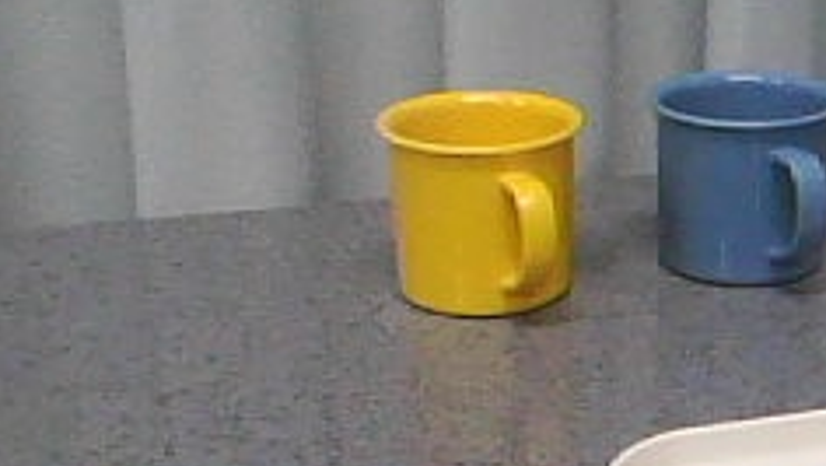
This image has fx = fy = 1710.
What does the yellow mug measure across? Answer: 68 millimetres
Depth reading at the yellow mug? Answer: 618 millimetres
